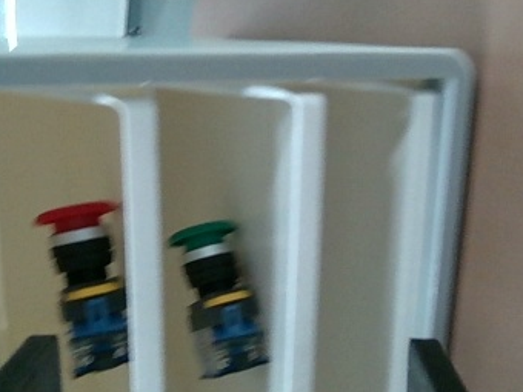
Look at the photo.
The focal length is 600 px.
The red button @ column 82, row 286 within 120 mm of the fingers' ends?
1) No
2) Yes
1) No
